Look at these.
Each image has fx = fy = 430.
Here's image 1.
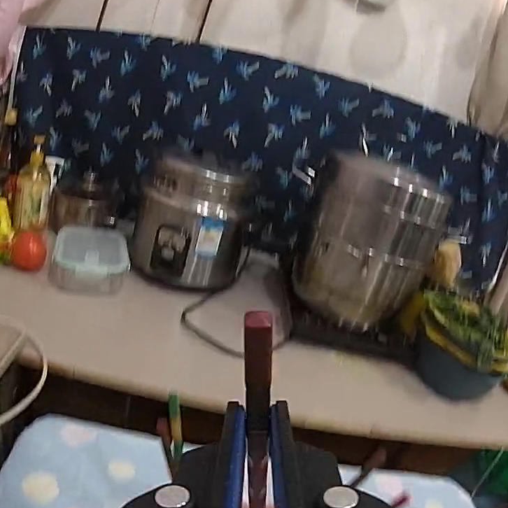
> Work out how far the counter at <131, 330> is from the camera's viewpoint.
71.1 cm
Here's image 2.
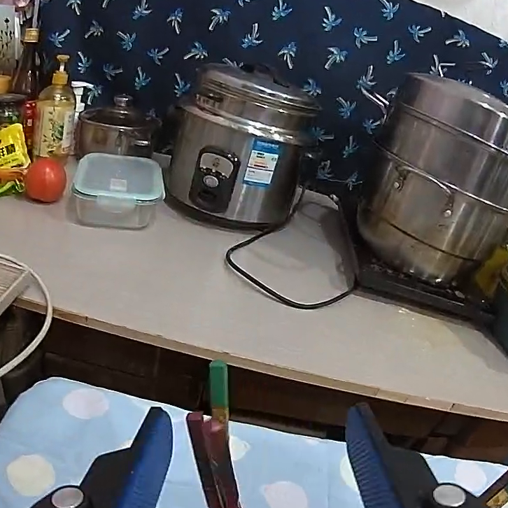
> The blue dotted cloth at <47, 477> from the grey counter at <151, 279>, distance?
30.2 cm
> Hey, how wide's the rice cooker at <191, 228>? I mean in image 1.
21.3 cm
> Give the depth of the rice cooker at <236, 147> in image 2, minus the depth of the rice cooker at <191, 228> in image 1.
-15.8 cm
